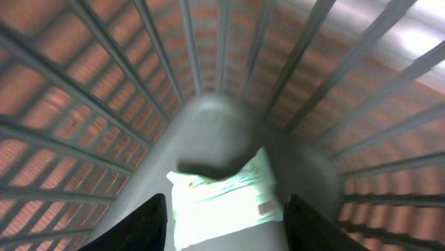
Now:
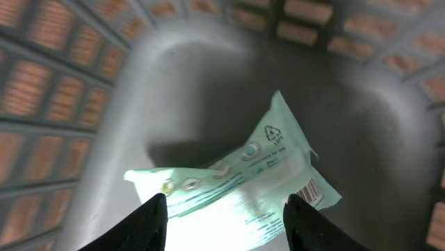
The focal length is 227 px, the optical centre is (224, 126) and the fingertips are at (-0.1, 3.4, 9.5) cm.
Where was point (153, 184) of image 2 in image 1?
[184, 182]
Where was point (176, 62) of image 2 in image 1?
[208, 118]
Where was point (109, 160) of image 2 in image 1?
[153, 166]
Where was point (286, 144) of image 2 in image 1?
[260, 175]
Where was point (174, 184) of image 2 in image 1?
[196, 184]
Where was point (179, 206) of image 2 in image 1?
[196, 196]
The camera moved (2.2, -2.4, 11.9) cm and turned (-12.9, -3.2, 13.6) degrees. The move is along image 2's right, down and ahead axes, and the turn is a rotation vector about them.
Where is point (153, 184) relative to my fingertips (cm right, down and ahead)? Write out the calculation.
Same point in image 1: (184, 182)
Lens distortion: small
With the camera's turn undone = (184, 182) rotated by (12.9, 3.2, -13.6) degrees = (206, 136)
Parallax in x = 206 - 153 = 53 px
Pixels from centre = 206 - 224 = -18 px
Depth = (focal length · move right - pixels from centre · move ahead) / parallax = (227 · 2.2 - (-18) · 11.9) / 53 = (499.4 - (-214.2)) / 53 = 713.6 / 53 = 13.5 cm
Right of the camera = (x - centre x) · depth / focal length = (153 - 224) · 13.5 / 227 = -4.2 cm
Down from the camera = (y - centre y) · depth / focal length = (184 - 126) · 13.5 / 227 = 3.4 cm
From the fingertips = (right, down, depth) - fingertips = (-4.2, 3.4, 13.5) - (-0.1, 3.4, 9.5) = (-4.1, 0.0, 4.0) cm
Between the fingers? no
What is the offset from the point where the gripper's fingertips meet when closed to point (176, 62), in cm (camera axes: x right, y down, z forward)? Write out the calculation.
Same point in image 1: (208, 118)
Lens distortion: small
With the camera's turn undone = (208, 118) rotated by (12.9, 3.2, -13.6) degrees = (213, 69)
Parallax in x = 213 - 176 = 37 px
Pixels from centre = 213 - 224 = -11 px
Depth = (focal length · move right - pixels from centre · move ahead) / parallax = (227 · 2.2 - (-11) · 11.9) / 37 = (499.4 - (-130.9)) / 37 = 630.3 / 37 = 17.0 cm
Right of the camera = (x - centre x) · depth / focal length = (176 - 224) · 17.0 / 227 = -3.6 cm
Down from the camera = (y - centre y) · depth / focal length = (62 - 126) · 17.0 / 227 = -4.8 cm
From the fingertips = (right, down, depth) - fingertips = (-3.6, -4.8, 17.0) - (-0.1, 3.4, 9.5) = (-3.5, -8.2, 7.5) cm
Between the fingers? no
